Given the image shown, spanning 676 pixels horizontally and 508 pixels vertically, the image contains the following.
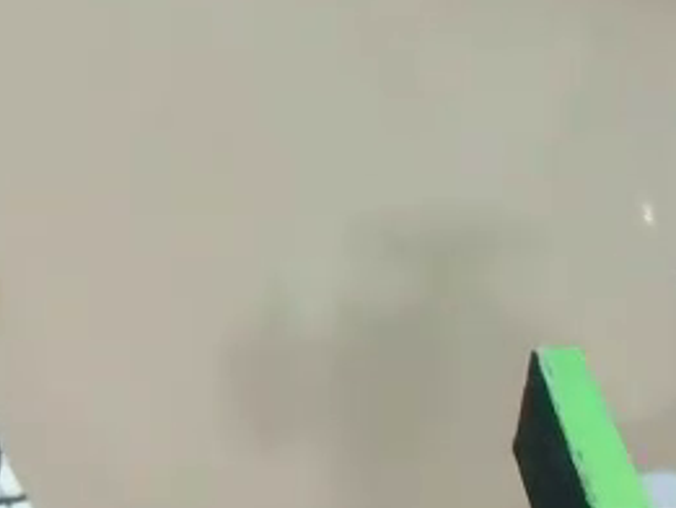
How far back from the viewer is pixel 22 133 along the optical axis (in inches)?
20.17

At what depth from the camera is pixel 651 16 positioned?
0.482 metres

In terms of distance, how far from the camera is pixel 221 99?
1.648ft

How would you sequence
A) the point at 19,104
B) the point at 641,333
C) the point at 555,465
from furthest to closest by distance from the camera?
the point at 19,104 > the point at 641,333 > the point at 555,465

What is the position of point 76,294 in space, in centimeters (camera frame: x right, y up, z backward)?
(-14.3, -2.4, -50.6)

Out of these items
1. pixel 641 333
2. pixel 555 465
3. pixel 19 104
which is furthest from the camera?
pixel 19 104

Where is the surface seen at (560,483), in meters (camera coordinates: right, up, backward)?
(0.029, -0.030, -0.117)

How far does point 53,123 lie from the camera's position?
1.675 ft

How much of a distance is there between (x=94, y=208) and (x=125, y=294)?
0.050 m

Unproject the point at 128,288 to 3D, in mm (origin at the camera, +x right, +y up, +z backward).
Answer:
(-113, -20, -503)

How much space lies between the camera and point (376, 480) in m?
0.487

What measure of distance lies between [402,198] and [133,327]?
16.1 centimetres

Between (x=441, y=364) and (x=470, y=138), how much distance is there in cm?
11.9

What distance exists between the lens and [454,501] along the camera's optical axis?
1.584ft

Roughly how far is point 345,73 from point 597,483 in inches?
16.12

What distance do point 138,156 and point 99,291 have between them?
0.252ft

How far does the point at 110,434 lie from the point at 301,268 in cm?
14.0

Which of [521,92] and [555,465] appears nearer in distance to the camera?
[555,465]

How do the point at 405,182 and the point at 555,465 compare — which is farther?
the point at 405,182

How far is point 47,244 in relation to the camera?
20.02 inches

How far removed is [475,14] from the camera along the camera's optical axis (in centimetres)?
49.1

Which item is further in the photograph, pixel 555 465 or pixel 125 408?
pixel 125 408

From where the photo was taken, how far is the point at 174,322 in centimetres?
50.0
